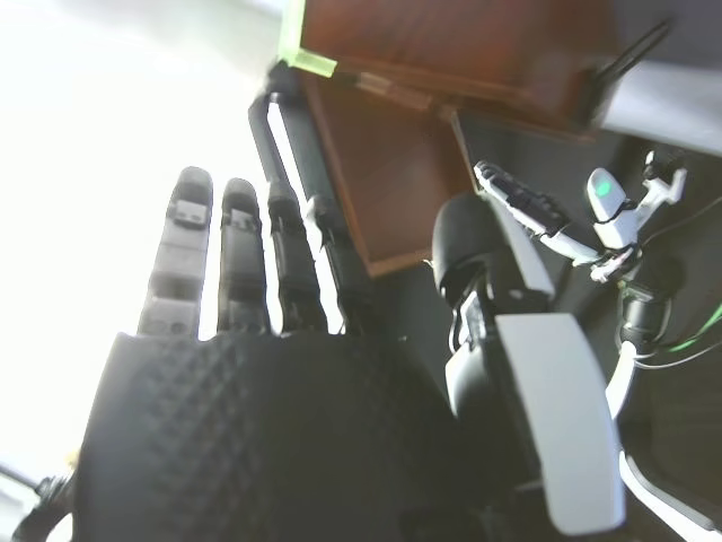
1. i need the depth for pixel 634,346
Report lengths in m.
~0.602 m
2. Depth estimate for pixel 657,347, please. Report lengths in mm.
~591 mm
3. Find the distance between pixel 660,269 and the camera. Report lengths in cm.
~59.9 cm
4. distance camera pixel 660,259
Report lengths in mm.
~608 mm
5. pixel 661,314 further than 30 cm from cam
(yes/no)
Yes
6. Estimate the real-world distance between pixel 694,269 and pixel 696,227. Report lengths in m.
~0.070 m
